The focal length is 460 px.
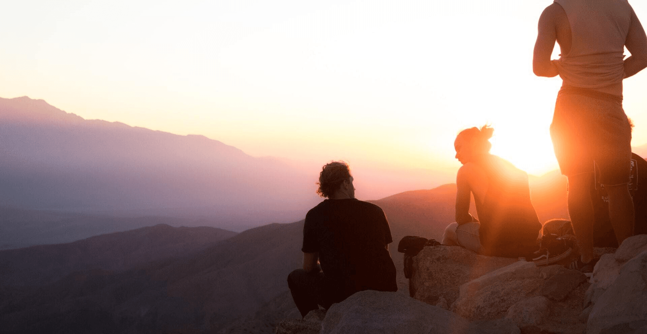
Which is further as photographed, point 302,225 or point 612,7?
point 302,225

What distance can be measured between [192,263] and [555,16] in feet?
198

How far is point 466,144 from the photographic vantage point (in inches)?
186

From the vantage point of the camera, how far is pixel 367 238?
144 inches

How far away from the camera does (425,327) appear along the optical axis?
2.83 metres

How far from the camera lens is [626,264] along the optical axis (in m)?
2.66

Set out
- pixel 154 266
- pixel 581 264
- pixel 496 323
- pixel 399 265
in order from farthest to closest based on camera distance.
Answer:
1. pixel 154 266
2. pixel 399 265
3. pixel 581 264
4. pixel 496 323

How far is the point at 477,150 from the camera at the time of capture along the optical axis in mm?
4707

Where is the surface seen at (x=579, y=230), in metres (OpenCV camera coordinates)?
(1.96, 0.48, 3.53)

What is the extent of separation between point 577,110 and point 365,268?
1.96 metres

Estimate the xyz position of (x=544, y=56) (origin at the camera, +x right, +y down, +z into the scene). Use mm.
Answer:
(1625, -809, 3389)

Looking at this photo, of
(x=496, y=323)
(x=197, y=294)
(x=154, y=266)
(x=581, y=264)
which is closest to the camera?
(x=496, y=323)

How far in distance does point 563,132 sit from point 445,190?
3256 cm

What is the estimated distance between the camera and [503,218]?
4617 millimetres

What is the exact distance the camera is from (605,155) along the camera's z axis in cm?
331

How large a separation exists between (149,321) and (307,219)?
50046 millimetres

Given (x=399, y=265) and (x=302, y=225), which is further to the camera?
(x=302, y=225)

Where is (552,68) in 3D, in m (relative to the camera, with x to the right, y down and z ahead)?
(1.73, -0.74, 3.48)

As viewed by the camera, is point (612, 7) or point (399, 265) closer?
point (612, 7)

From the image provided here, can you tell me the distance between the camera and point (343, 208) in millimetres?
3676

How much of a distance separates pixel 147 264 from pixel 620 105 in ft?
233

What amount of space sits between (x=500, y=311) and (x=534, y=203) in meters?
21.8

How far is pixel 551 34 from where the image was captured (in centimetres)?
337
